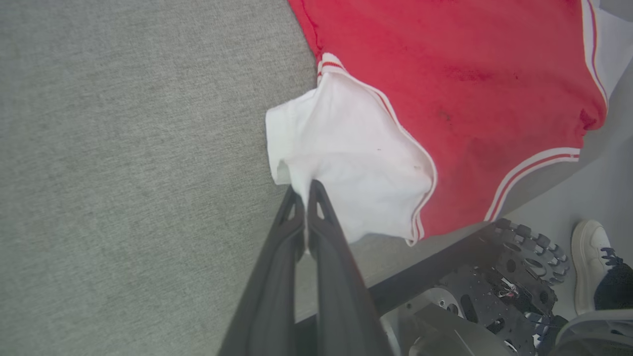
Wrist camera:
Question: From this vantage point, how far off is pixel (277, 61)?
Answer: 170 mm

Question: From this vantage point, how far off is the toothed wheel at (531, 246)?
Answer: 454 mm

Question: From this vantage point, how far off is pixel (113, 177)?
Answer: 142 mm

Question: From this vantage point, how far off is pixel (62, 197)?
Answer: 135 mm

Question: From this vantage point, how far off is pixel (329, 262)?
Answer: 67 mm

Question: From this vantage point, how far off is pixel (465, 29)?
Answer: 213 mm

